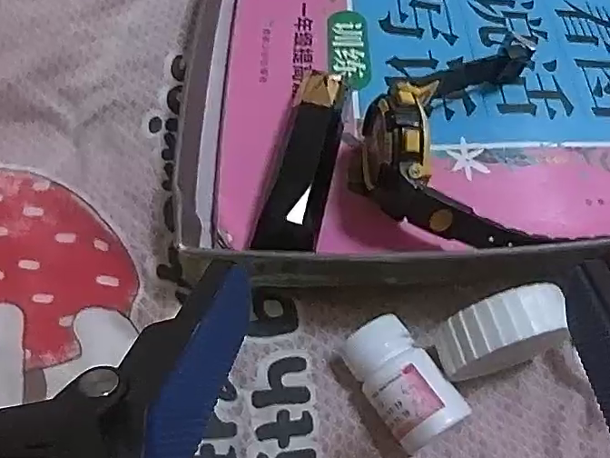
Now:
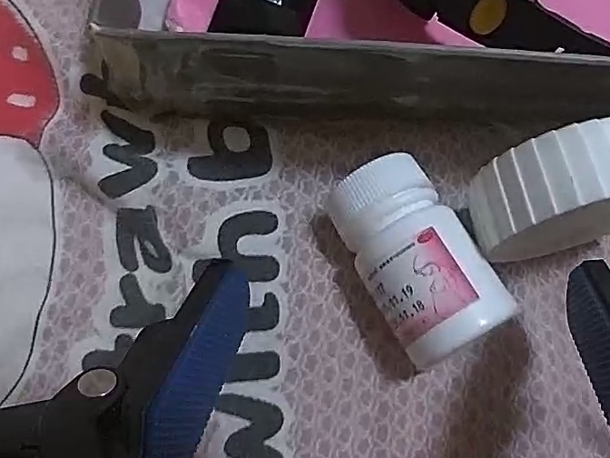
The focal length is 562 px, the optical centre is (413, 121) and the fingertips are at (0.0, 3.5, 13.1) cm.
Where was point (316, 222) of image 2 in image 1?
[332, 362]
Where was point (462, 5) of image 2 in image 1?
[423, 214]
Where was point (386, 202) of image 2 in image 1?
[380, 348]
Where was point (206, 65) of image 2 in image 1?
[256, 268]
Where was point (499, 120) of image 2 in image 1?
[456, 284]
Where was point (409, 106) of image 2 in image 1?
[393, 283]
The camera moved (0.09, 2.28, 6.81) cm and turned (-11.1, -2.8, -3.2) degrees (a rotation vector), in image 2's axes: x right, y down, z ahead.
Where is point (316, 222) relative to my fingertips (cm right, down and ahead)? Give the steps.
Match in image 1: (332, 362)
Lens distortion: too large to triangulate
Depth: about 13.6 cm
Right of the camera = (x - centre x) * depth / focal length = (316 - 413) * 13.6 / 562 = -2.3 cm
Down from the camera = (y - centre y) * depth / focal length = (222 - 121) * 13.6 / 562 = 2.4 cm
From the fingertips = (right, down, depth) - fingertips = (-2.3, 2.4, 13.6) - (0.0, 3.5, 13.1) = (-2.3, -1.1, 0.5) cm
Would closing now pinch that exact spot? maybe
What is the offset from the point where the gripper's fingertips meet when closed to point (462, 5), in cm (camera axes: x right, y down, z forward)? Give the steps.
Match in image 1: (423, 214)
Lens distortion: small
Corrected for the turn = (423, 214) rotated by (11.1, 2.8, 3.2) degrees = (448, 106)
Parallax in y = 106 - 5 = 101 px
Pixels from centre = 106 - 121 = -15 px
Depth = (focal length * move down - pixels from centre * move ahead) / parallax = (562 * 2.28 - (-15) * 6.81) / 101 = (1281.36 - (-102.15)) / 101 = 1383.51 / 101 = 13.7 cm
Right of the camera = (x - centre x) * depth / focal length = (462 - 413) * 13.7 / 562 = 1.2 cm
Down from the camera = (y - centre y) * depth / focal length = (5 - 121) * 13.7 / 562 = -2.8 cm
From the fingertips = (right, down, depth) - fingertips = (1.2, -2.8, 13.7) - (0.0, 3.5, 13.1) = (1.2, -6.3, 0.6) cm
Would closing now pinch that exact spot? no
